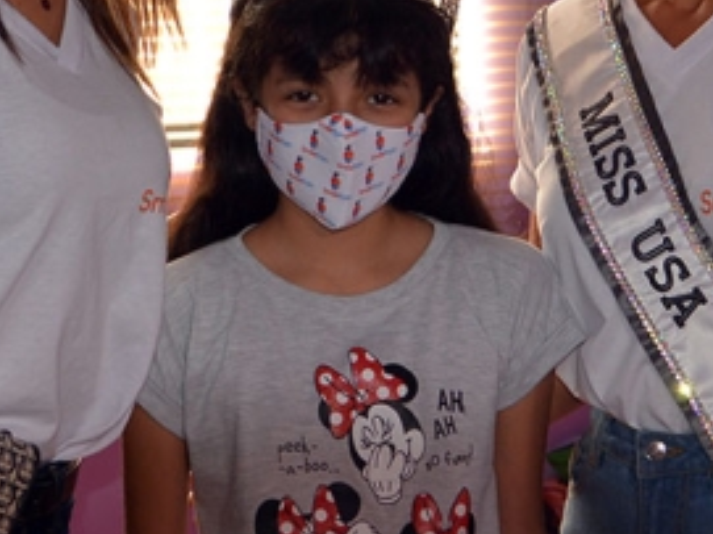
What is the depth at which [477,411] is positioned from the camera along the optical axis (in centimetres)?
174

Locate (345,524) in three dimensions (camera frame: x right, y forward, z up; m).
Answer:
(-0.01, 1.69, -0.24)

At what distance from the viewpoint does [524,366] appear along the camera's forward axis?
1762 mm

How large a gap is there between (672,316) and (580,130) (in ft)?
0.74

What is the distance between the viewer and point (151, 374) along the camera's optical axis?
173 centimetres

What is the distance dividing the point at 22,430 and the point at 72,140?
24cm

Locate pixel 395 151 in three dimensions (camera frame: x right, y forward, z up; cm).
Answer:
(4, 176, 11)

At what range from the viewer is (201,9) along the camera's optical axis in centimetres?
361

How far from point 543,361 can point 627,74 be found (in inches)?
11.4

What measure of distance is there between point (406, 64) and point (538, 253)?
23 cm

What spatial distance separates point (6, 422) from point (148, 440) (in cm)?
28

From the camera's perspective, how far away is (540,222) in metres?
1.88

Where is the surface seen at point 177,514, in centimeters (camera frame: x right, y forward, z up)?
(-17, 177, -24)

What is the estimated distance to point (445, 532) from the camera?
67.3 inches

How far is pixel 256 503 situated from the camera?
5.59ft

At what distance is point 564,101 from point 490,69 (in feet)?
6.42

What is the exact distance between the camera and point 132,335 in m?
1.60

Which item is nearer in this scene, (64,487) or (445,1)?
(64,487)

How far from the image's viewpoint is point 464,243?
1.82 m
